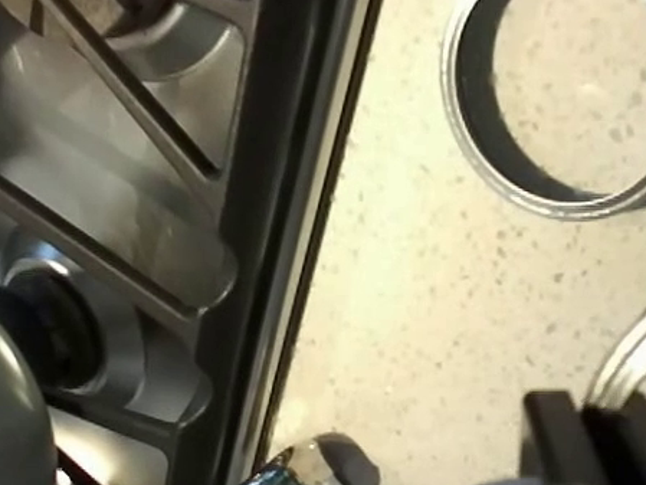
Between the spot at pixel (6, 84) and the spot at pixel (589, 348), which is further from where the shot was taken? spot at pixel (6, 84)
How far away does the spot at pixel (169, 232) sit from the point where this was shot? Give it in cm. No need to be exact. 52
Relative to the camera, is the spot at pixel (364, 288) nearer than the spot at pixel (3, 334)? yes
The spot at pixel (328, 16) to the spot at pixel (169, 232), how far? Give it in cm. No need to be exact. 18
